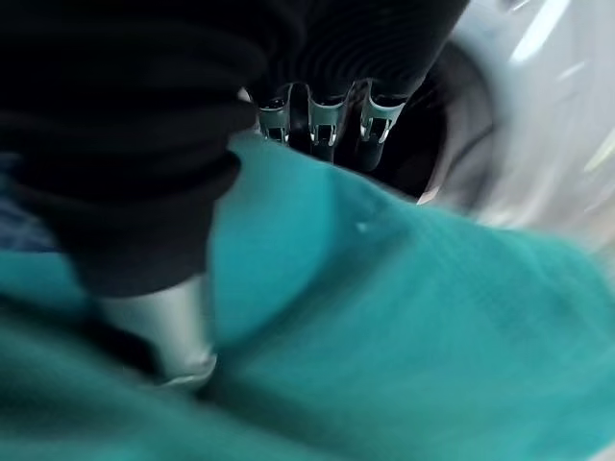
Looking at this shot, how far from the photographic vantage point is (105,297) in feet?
0.237

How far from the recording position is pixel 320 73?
8.0 centimetres

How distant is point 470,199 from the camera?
0.357m

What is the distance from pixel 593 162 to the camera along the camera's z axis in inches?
12.52

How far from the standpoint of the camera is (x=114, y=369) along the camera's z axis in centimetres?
8.0

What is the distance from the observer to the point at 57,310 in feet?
0.275

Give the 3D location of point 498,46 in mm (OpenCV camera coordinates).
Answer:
(156, -150, 229)

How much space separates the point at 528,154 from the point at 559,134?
0.029m

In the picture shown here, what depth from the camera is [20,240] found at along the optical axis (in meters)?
0.088

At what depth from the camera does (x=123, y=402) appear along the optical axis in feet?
0.257

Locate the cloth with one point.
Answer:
(432, 318)

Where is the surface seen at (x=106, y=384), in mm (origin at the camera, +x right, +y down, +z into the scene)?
(-48, 36, 79)

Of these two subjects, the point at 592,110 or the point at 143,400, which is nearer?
the point at 143,400

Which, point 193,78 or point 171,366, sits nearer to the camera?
point 193,78

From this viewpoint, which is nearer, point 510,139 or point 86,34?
point 86,34

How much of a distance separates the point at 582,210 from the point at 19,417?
510 millimetres

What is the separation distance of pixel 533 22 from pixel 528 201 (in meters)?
0.192
